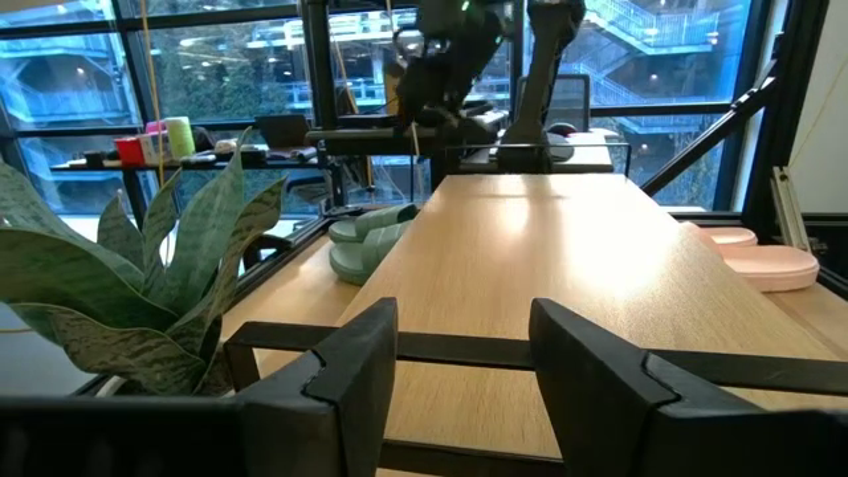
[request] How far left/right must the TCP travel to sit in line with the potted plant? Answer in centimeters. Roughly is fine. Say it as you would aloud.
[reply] left: seventeen centimetres
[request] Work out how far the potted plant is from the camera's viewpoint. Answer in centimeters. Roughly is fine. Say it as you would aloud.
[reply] twenty-two centimetres
